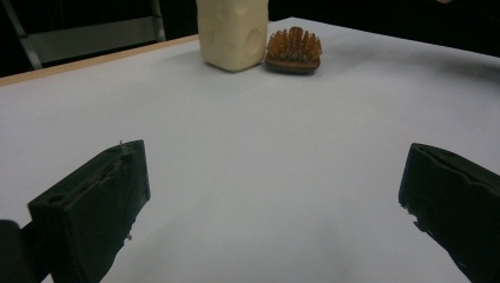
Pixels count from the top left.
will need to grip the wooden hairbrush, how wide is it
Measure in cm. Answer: 8 cm.
